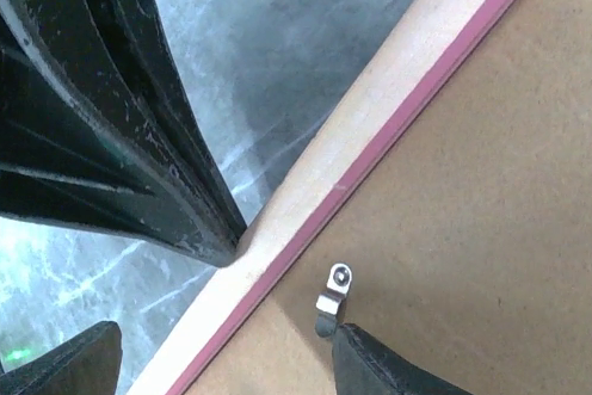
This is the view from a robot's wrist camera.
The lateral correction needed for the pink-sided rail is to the right.
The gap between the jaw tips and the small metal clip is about 0.032 m.
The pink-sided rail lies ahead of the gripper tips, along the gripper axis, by 0.028 m.
